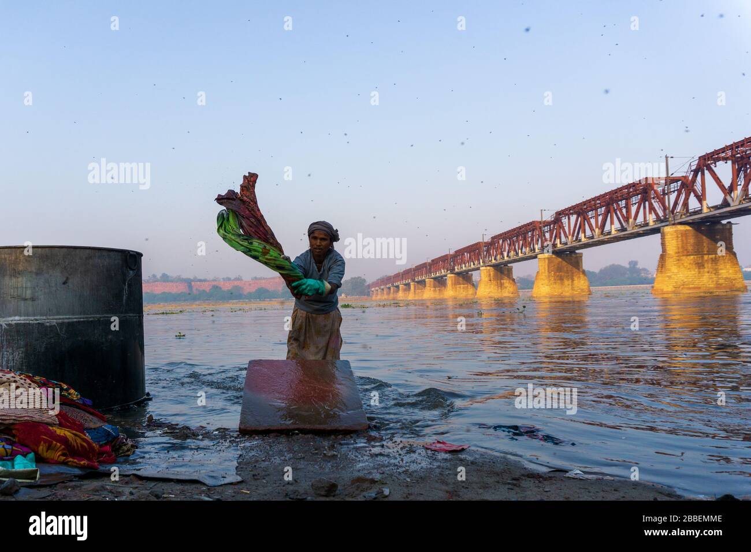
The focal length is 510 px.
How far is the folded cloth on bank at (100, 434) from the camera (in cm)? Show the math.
Edge pixels: (87, 435), (118, 428)
Physical size ≈ 21.0 cm
Size in the image = √((118 − 87)² + (435 − 428)²) = 32 px
Distance from the camera = focal length × physical size ÷ size in the image = 510 × 21.0 ÷ 32 = 334.7 cm
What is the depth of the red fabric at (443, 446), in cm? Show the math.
Edge pixels: (424, 444), (465, 449)
Physical size ≈ 27.3 cm
Size in the image = √((465 − 424)² + (449 − 444)²) = 41 px
Distance from the camera = focal length × physical size ÷ size in the image = 510 × 27.3 ÷ 41 = 339.6 cm
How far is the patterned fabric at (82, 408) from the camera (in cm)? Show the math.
Edge pixels: (59, 399), (106, 417)
Physical size ≈ 35.9 cm
Size in the image = √((106 − 59)² + (417 − 399)²) = 50 px
Distance from the camera = focal length × physical size ÷ size in the image = 510 × 35.9 ÷ 50 = 366.2 cm
